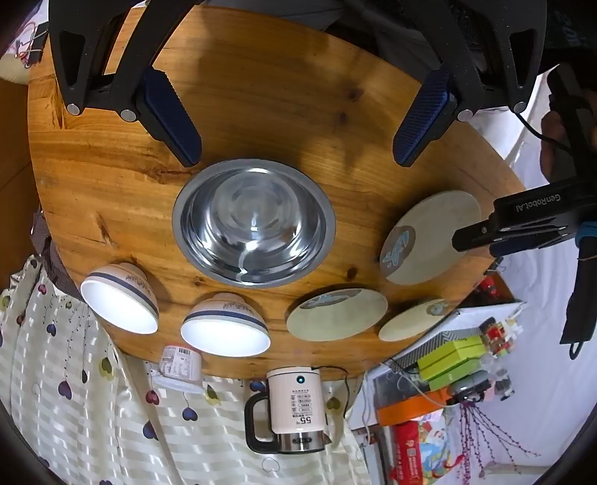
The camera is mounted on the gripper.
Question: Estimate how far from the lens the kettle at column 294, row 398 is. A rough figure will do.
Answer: Approximately 440 millimeters

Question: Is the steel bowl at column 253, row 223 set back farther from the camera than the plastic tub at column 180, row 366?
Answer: No

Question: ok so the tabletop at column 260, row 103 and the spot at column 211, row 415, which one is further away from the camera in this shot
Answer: The spot at column 211, row 415

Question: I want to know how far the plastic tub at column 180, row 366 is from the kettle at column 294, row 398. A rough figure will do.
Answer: Approximately 272 millimeters

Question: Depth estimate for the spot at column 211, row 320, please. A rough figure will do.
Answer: Approximately 214 millimeters

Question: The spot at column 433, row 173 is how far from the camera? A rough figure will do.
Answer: Approximately 197 millimeters

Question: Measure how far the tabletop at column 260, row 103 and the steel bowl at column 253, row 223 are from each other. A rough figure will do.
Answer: Approximately 107 millimeters

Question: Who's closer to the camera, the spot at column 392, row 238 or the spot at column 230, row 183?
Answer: The spot at column 230, row 183

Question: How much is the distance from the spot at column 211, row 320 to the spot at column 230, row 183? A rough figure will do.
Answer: Approximately 140 millimeters

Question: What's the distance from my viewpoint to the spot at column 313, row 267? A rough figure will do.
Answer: Approximately 203 millimeters

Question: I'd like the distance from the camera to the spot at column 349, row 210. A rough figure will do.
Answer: Approximately 217 millimeters

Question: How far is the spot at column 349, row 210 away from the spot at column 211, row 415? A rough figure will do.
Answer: Approximately 699 millimeters

